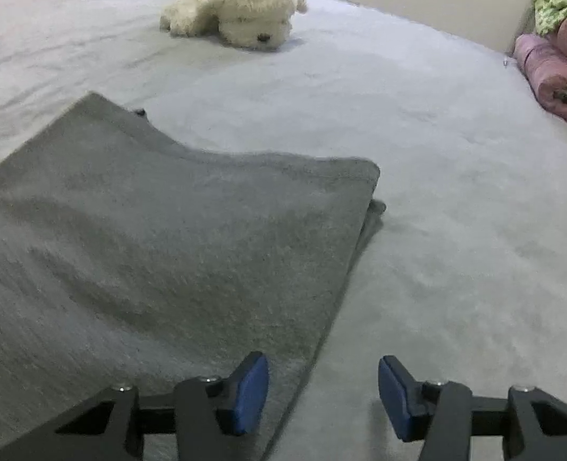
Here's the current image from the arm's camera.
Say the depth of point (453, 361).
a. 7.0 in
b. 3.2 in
a

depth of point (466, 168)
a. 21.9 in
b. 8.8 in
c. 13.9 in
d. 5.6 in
c

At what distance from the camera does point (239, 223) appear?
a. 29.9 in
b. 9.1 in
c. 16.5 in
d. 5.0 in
b

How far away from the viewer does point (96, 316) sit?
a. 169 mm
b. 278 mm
a

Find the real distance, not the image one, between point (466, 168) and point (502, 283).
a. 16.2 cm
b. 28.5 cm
a

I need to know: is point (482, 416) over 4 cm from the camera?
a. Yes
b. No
a

